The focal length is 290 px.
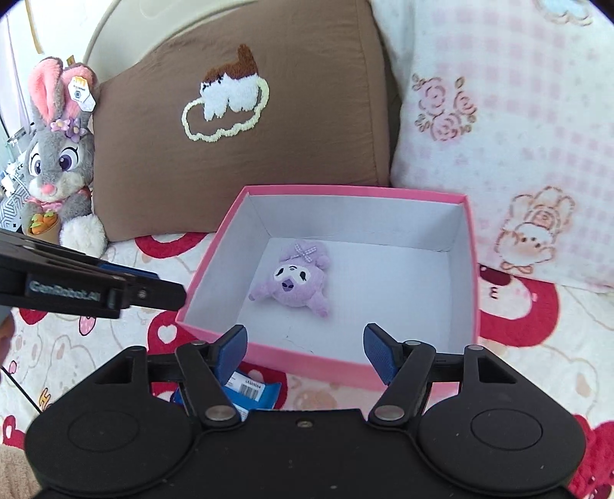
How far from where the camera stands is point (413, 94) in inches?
9.95

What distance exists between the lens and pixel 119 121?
16.19 inches

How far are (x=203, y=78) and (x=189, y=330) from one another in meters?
0.325

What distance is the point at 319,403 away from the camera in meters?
0.300

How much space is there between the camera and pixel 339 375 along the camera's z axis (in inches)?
10.50

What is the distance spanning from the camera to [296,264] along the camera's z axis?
0.371 meters

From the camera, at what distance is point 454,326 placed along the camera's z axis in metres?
0.279

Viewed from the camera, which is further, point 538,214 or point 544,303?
point 544,303

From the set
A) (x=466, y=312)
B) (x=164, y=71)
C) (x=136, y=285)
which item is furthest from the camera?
(x=164, y=71)

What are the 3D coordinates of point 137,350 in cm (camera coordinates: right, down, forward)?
(-5.5, 2.8, 7.9)

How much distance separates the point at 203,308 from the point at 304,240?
18.9 centimetres

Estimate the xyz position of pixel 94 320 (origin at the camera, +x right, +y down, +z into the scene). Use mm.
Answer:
(-402, 105, 434)

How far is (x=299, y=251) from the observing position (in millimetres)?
383

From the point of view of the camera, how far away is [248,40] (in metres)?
0.262

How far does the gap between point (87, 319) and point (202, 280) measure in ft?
1.157

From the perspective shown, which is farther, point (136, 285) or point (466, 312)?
point (466, 312)

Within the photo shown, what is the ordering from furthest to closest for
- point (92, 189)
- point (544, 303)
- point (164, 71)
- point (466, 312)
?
point (92, 189)
point (164, 71)
point (544, 303)
point (466, 312)

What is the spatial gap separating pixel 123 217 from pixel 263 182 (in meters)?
0.342

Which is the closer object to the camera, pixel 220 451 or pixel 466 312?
pixel 220 451

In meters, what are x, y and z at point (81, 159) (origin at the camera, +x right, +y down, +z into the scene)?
(-0.492, -0.236, 0.456)

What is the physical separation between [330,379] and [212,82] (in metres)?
0.395

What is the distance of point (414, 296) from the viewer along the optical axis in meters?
0.342

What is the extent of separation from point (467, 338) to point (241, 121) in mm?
342
